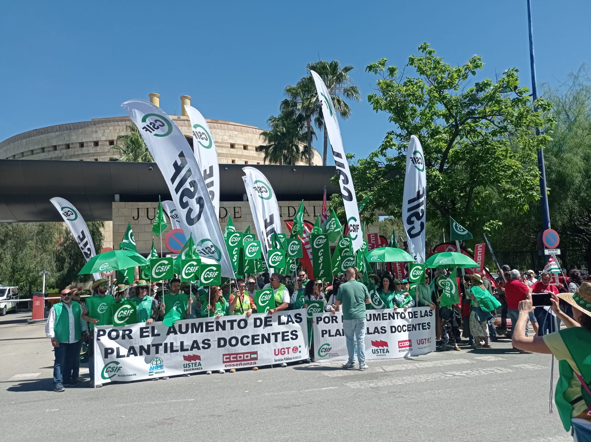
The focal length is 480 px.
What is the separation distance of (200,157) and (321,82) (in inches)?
136

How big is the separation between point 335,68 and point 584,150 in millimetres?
17465

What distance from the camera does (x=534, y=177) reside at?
1616 cm

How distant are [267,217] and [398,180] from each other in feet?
18.8

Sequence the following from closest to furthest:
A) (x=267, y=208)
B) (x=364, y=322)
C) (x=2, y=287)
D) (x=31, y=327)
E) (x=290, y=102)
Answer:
(x=364, y=322)
(x=267, y=208)
(x=31, y=327)
(x=2, y=287)
(x=290, y=102)

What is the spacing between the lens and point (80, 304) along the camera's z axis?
27.7 ft

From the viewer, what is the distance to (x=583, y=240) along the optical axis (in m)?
23.4

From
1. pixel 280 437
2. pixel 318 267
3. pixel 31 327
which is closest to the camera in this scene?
pixel 280 437

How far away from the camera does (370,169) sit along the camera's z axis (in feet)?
57.9

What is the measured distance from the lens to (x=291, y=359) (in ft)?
29.7

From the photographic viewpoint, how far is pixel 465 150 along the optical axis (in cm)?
1566

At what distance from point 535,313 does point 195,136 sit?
8577 mm

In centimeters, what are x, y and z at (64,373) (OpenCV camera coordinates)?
(-385, 254, 796)

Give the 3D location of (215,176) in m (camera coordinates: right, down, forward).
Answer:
(-1.97, -1.08, 11.70)

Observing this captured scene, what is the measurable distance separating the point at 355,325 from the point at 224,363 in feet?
8.05

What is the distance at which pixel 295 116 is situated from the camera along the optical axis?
35.1m

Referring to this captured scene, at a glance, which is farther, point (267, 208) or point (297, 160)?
point (297, 160)

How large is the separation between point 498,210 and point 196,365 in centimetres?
1646

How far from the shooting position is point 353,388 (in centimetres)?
688

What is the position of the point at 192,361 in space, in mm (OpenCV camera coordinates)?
(-1808, 2476, 8398)

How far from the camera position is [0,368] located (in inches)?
400

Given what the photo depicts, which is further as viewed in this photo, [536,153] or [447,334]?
[536,153]

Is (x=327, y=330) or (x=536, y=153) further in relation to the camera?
(x=536, y=153)
